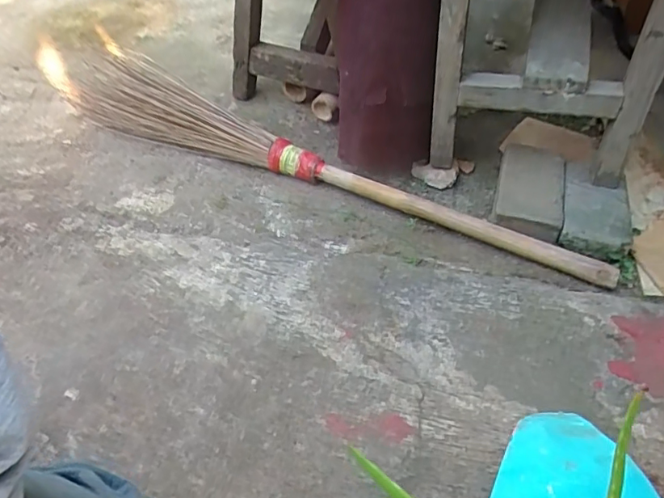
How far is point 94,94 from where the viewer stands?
1.14 metres

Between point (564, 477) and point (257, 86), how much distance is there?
3.502ft

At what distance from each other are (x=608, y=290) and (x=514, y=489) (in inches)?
20.29

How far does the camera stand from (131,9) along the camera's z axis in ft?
5.08

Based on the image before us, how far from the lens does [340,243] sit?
2.840ft

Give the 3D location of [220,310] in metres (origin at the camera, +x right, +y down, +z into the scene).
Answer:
(-0.161, 0.088, 0.750)

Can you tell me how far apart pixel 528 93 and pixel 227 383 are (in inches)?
24.65

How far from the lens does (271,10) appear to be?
143.4cm

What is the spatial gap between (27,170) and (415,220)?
2.515 ft

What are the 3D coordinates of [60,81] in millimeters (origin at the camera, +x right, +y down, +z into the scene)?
(-657, -405, 1255)

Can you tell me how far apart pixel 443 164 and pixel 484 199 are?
96mm

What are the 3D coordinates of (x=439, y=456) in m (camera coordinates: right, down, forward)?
(0.124, 0.239, 0.598)

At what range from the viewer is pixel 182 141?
41.18 inches

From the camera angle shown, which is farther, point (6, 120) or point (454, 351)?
point (6, 120)

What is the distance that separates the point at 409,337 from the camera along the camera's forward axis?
71.1 cm

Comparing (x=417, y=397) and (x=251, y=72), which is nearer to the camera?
(x=417, y=397)

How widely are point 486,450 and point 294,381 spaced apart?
0.24 meters

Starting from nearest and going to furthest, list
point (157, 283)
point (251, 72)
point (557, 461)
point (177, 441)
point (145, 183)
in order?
1. point (557, 461)
2. point (177, 441)
3. point (157, 283)
4. point (145, 183)
5. point (251, 72)

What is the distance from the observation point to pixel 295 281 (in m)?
0.79

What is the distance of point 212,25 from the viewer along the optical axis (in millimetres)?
1421

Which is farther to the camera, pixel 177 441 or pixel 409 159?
pixel 409 159

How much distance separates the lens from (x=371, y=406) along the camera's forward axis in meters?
0.64

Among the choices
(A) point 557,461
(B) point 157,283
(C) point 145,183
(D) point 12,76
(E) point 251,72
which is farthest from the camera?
(D) point 12,76
